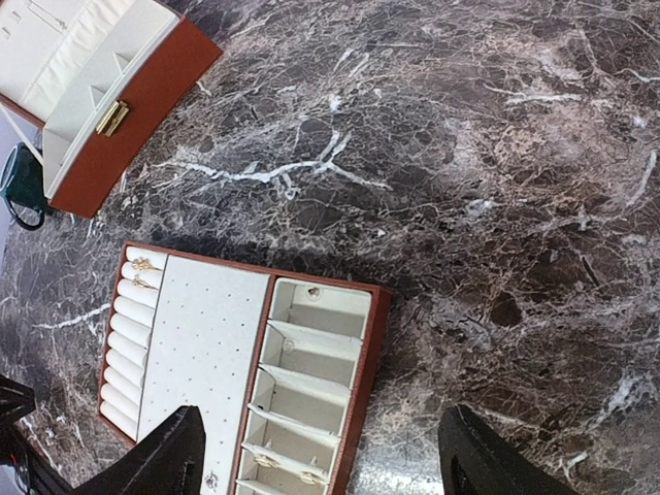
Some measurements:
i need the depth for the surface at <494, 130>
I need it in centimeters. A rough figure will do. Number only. 18
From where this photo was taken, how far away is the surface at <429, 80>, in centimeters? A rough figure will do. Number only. 20
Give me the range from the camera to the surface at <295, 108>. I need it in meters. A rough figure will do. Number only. 0.24
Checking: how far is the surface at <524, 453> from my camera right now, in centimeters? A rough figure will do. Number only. 13
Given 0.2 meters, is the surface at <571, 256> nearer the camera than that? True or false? true
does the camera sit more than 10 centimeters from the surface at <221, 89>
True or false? true
